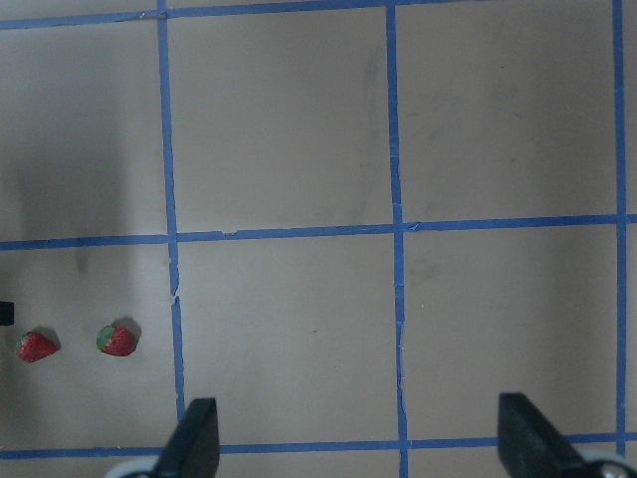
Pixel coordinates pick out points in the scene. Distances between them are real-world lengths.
- point [341, 67] → point [322, 259] length: 8 inches
- estimated depth of point [341, 67]: 19 inches
- point [322, 259] depth: 19 inches
- point [575, 323] / point [345, 37] distance: 15 inches
- point [321, 211] distance from lens: 19 inches
- estimated depth of point [444, 144]: 19 inches
